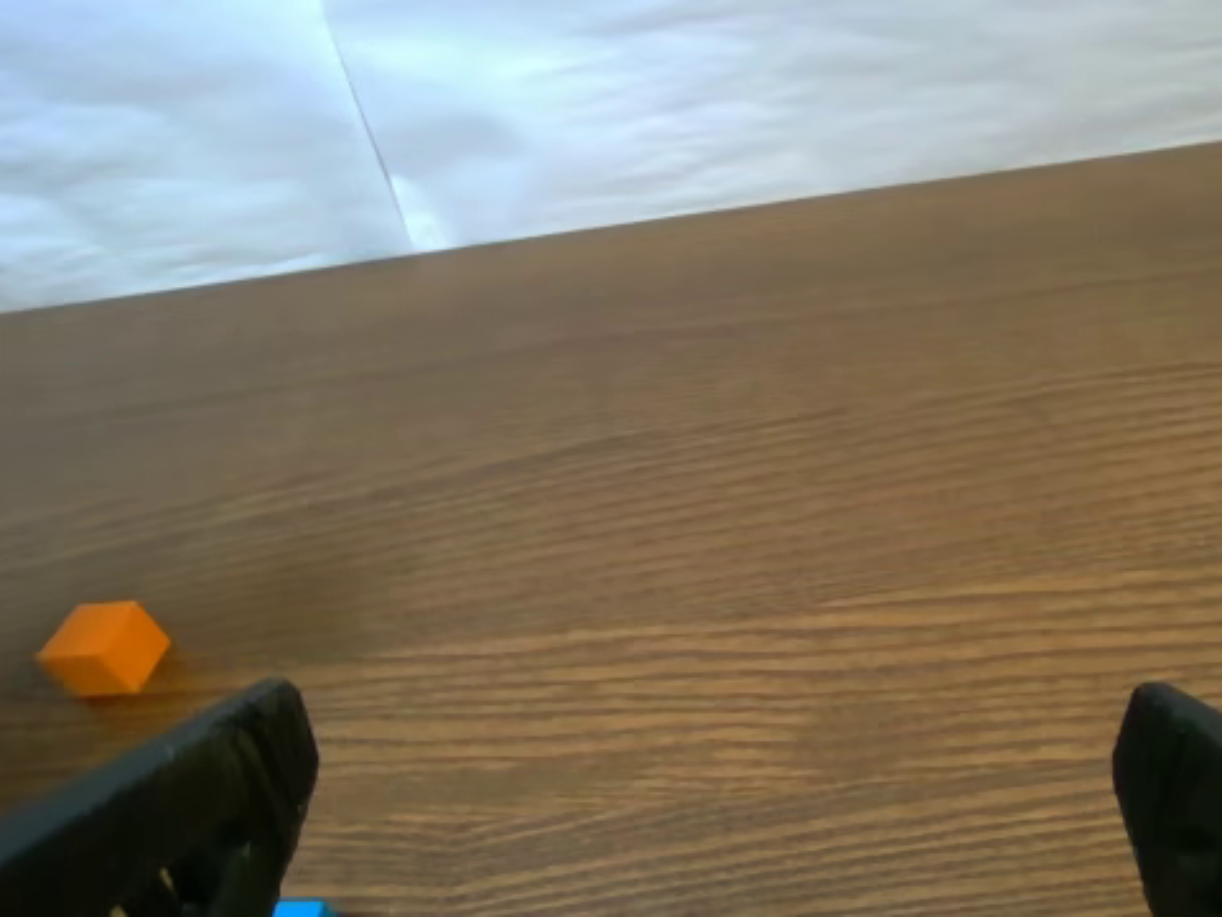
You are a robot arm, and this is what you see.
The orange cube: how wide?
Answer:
4.1 centimetres.
